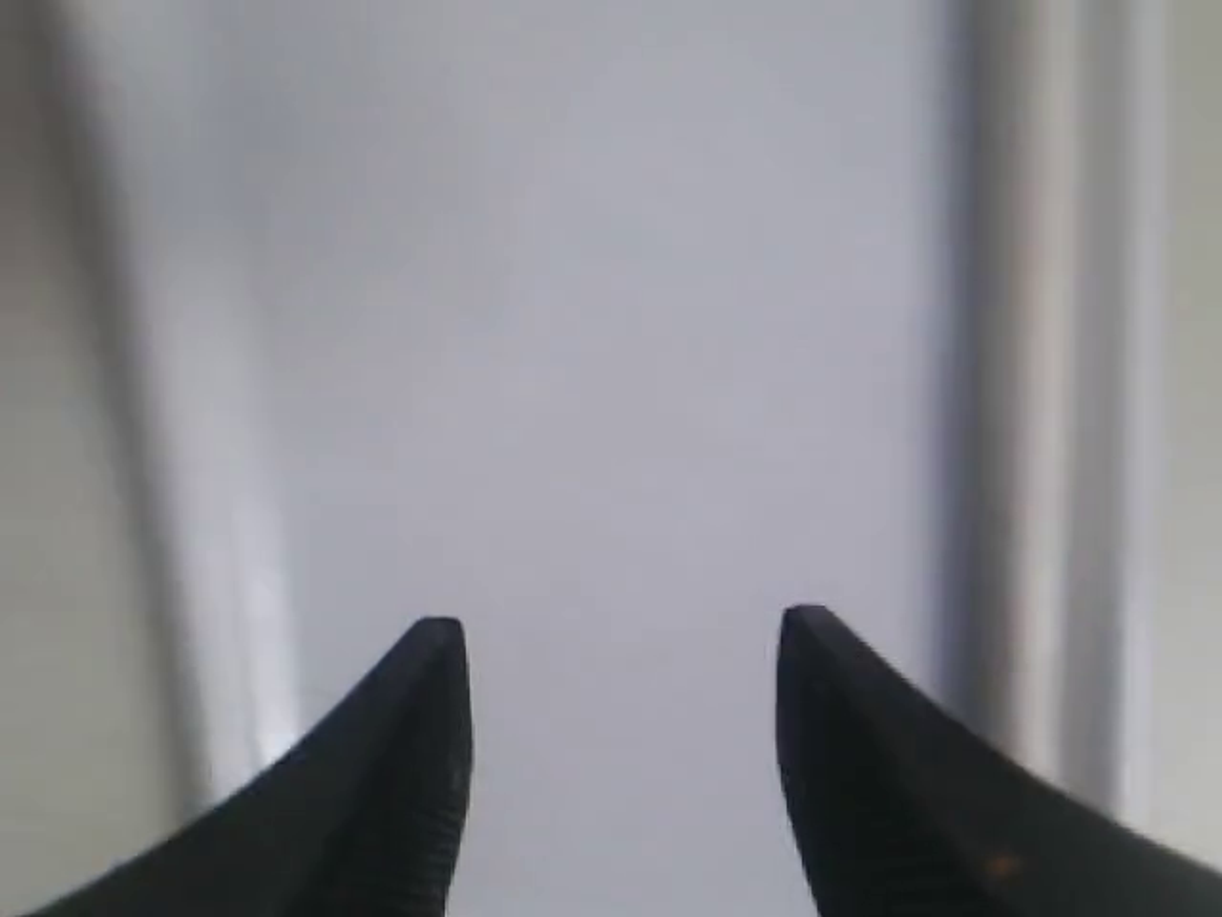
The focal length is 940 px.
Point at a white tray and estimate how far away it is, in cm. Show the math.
Location: (573, 346)
Edge pixels: (161, 458), (942, 458)
Apparent size = 942 - 161 = 781 px
Real size ≈ 16.6 cm
Depth = focal length × real size / apparent size = 940 × 16.6 / 781 = 20.0 cm
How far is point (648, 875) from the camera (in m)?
0.215
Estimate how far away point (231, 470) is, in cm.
19.9
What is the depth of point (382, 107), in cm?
18.7
